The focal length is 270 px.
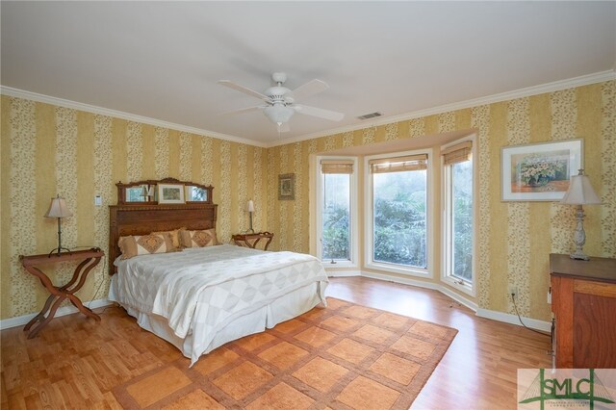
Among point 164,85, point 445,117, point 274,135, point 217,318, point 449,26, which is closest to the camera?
point 449,26

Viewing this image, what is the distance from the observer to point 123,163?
379 centimetres

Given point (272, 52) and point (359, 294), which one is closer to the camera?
point (272, 52)

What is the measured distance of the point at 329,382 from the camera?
206cm

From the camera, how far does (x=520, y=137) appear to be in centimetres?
304

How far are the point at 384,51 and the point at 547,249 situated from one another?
8.73ft

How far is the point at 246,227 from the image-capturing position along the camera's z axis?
5316 millimetres

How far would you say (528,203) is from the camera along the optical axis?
300 cm

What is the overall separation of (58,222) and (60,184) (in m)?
0.46

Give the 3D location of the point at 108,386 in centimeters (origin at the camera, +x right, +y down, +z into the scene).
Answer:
(-148, 134, 203)

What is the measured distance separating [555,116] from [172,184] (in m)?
4.88

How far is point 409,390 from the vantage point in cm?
197

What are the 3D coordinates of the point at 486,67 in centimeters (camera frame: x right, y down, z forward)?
(163, -125, 250)

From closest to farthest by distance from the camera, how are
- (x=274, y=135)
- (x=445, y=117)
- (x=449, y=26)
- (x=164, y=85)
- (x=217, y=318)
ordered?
1. (x=449, y=26)
2. (x=217, y=318)
3. (x=164, y=85)
4. (x=445, y=117)
5. (x=274, y=135)

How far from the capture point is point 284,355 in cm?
243

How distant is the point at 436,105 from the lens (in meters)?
3.49

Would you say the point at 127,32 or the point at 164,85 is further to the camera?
the point at 164,85

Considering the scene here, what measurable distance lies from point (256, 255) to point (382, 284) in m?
2.24

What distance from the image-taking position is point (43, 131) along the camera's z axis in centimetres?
317

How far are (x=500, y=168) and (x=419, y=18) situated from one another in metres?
2.16

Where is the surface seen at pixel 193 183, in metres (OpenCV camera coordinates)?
(-1.87, -0.35, 4.48)

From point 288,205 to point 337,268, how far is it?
1497mm

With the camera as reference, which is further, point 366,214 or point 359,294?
point 366,214
